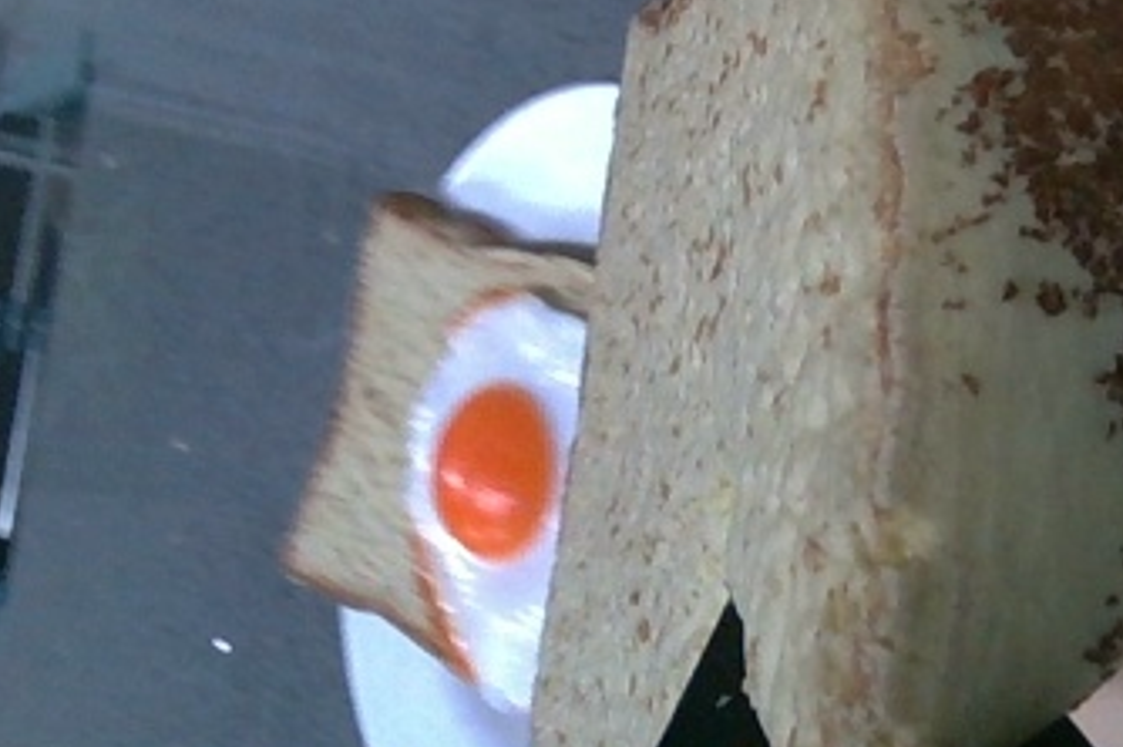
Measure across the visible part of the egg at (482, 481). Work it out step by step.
Actual size ~ 9.0 cm
Edges: (455, 650), (513, 294)
Size in pixels = sqrt((513 - 455)**2 + (650 - 294)**2) = 361 px
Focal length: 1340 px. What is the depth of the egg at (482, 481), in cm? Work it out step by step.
Depth = focal length * actual size / size in pixels = 1340 * 9.0 / 361 = 33.4 cm
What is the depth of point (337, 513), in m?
0.376
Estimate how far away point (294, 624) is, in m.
0.504
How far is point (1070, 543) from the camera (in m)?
0.068
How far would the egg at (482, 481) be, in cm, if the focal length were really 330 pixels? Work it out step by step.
Depth = focal length * actual size / size in pixels = 330 * 9.0 / 361 = 8.2 cm
